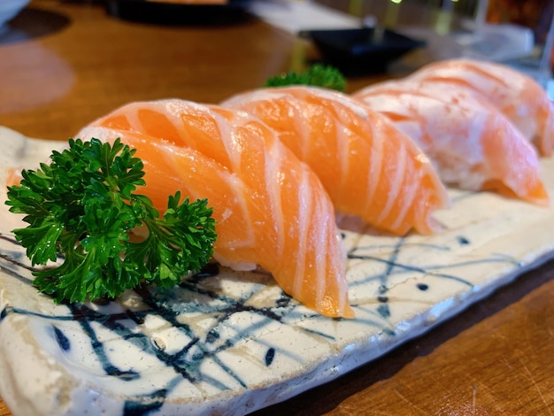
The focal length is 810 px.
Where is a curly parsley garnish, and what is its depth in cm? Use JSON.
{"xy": [103, 224], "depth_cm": 18.8}
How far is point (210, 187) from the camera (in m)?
0.21
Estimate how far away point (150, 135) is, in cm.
22.1
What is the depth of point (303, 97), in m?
0.25
